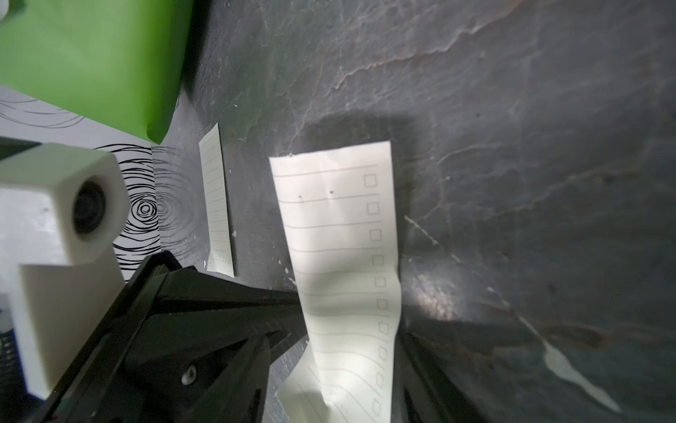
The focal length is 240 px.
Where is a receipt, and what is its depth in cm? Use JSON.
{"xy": [334, 187], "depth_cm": 8.9}
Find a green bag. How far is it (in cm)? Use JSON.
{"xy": [92, 56], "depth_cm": 20.1}
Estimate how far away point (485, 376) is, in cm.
7.5
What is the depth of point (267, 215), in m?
0.170
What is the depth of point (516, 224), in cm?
6.6
